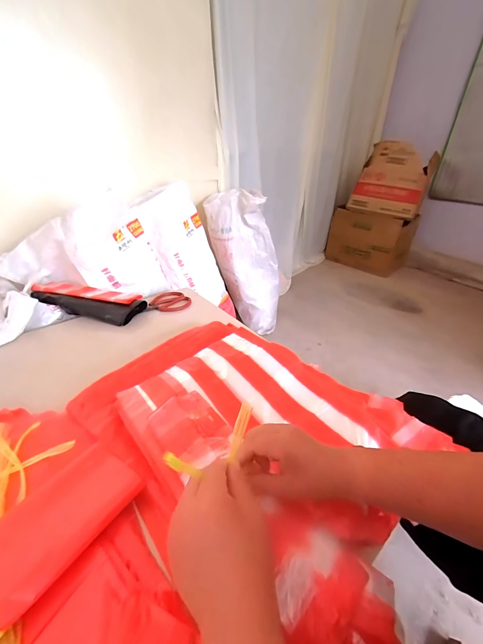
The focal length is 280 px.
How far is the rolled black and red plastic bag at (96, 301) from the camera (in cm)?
80.9
